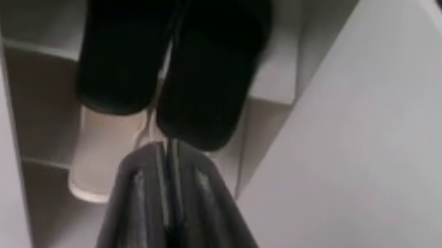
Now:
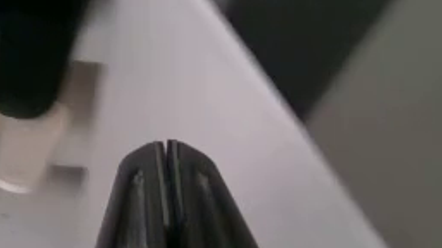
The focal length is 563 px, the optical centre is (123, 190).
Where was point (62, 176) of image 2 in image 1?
hidden
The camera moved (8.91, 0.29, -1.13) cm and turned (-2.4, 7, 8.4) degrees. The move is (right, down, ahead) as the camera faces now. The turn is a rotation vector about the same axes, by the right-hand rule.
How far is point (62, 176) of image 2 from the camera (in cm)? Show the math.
Same point in image 1: hidden, so can't triangulate
Depth ~ 102.3 cm
